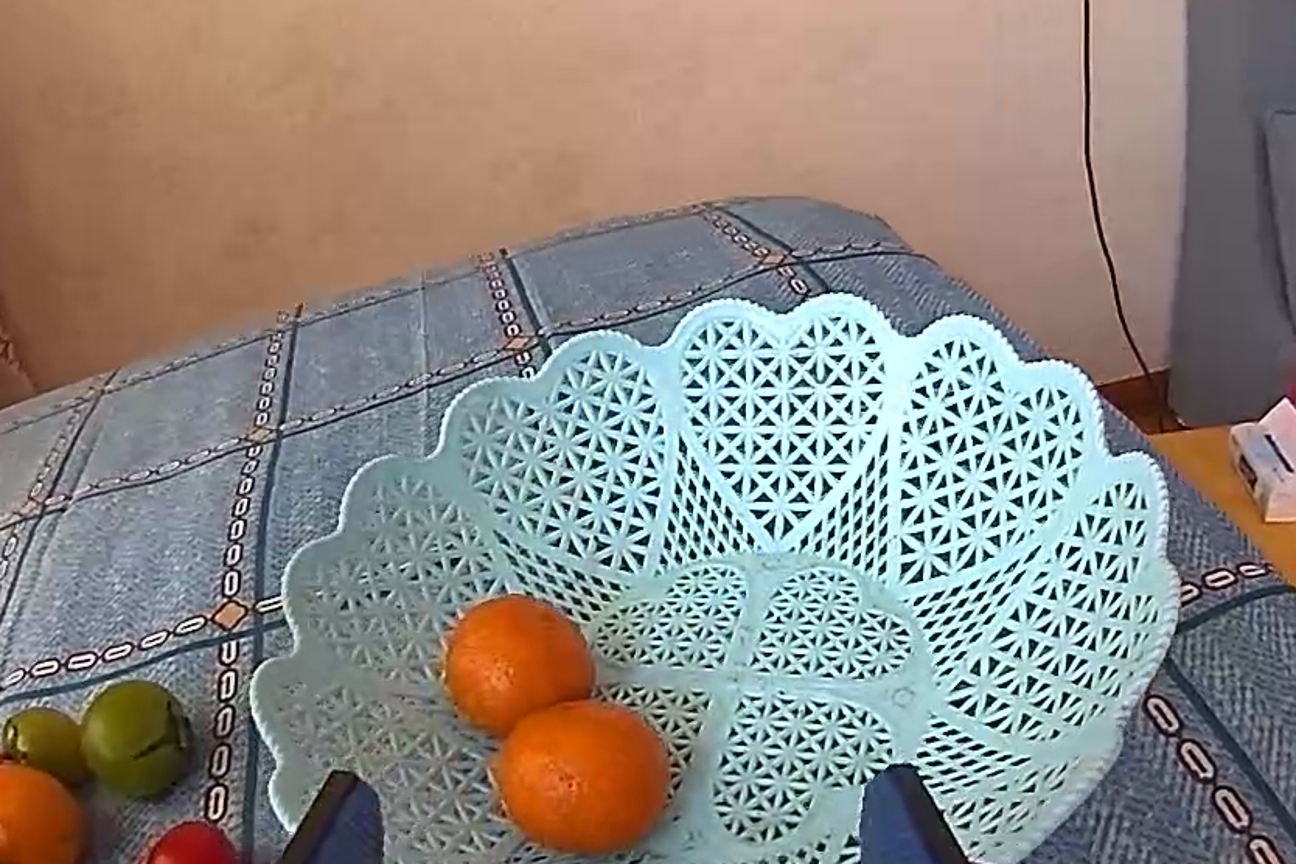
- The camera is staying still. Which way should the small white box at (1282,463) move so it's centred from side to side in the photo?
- Left
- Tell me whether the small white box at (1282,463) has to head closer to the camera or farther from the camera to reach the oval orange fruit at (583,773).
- Closer
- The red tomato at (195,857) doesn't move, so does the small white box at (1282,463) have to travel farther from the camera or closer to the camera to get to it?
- Closer
